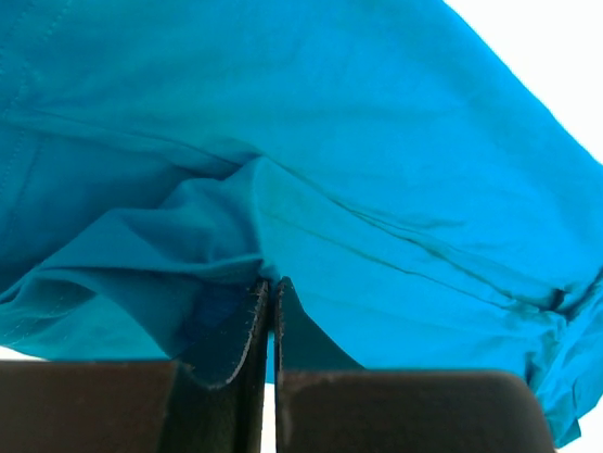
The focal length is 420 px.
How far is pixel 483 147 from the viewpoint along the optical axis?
0.221 meters

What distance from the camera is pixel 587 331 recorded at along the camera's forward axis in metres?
0.381

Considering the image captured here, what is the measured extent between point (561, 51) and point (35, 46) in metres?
0.237

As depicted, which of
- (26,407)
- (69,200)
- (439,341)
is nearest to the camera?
(26,407)

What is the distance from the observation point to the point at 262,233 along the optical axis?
7.13 inches

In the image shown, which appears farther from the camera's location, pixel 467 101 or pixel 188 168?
pixel 467 101

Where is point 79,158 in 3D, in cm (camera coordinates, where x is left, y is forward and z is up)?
(7.7, 14.5, 2.4)

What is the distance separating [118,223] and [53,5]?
0.228 feet

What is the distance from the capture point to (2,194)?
0.137 meters

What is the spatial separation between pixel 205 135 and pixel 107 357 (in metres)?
0.106

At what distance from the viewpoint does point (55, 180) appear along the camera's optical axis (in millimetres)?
145

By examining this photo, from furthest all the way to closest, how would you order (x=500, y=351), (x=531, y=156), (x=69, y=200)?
(x=500, y=351)
(x=531, y=156)
(x=69, y=200)

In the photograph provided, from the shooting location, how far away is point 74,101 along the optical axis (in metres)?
0.132

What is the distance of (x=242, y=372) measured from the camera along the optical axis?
73 mm

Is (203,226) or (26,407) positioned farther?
(203,226)

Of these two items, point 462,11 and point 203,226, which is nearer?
point 203,226

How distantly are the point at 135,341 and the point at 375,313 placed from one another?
130 mm

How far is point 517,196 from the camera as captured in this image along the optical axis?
0.816ft

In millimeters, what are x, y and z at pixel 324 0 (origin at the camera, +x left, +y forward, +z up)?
(-8, 152, 81)

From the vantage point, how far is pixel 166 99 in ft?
0.478

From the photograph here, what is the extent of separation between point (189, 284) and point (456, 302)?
178 millimetres

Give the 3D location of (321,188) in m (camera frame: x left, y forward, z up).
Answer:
(-0.009, 0.194, 0.017)

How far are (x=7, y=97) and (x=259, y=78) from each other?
3.21 inches
